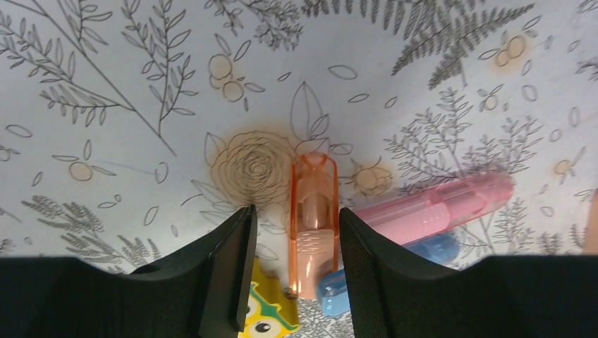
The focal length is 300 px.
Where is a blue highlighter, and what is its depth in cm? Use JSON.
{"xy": [436, 248], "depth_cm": 16.5}
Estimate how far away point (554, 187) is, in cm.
16.9
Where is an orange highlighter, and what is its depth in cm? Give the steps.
Pixel: (314, 244)
Edges: (312, 153), (315, 298)
Span in the image = √((315 - 312)² + (298 - 153)²) = 145 px
Physical span ≈ 7.3 cm
Depth = focal length · physical span / span in the image = 300 · 7.3 / 145 = 15.1 cm
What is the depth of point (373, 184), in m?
0.153
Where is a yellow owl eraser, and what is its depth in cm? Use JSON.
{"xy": [273, 316], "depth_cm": 16.2}
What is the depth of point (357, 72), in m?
0.126
